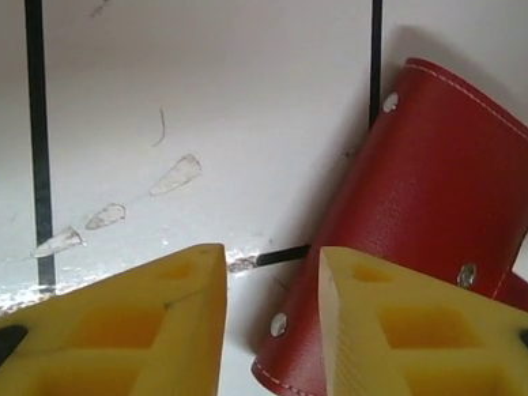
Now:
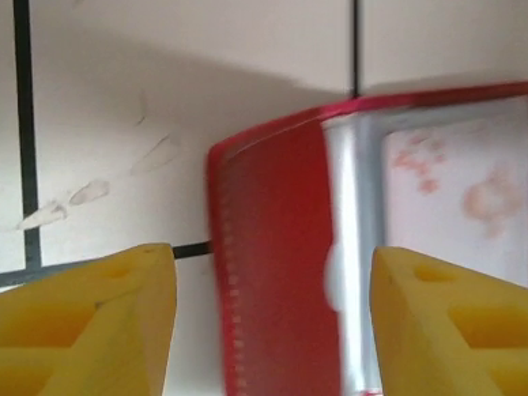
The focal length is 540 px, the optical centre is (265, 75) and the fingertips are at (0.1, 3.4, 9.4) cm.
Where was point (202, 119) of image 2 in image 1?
[222, 136]
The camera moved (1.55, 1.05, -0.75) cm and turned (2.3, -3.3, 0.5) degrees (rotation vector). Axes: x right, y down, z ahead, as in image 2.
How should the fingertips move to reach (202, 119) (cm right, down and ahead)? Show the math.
In image 1: (222, 136)
Lens distortion: small
Without the rotation = (222, 136) rotated by (-2.3, 3.3, -0.5) degrees = (254, 158)
Disparity in x = 254 - 202 = 52 px
Pixels from centre = 254 - 265 = -11 px
Depth = (focal length * move right - pixels from centre * move ahead) / disparity = (540 * 1.55 - (-11) * (-0.75)) / 52 = (837 - 8.25) / 52 = 828.75 / 52 = 15.9 cm
Right of the camera = (x - centre x) * depth / focal length = (202 - 265) * 15.9 / 540 = -1.9 cm
Down from the camera = (y - centre y) * depth / focal length = (119 - 75) * 15.9 / 540 = 1.3 cm
Offset = (right, down, depth) - fingertips = (-1.9, 1.3, 15.9) - (0.1, 3.4, 9.4) = (-2.0, -2.1, 6.5) cm
If I closed now, would that point be between the fingertips? no
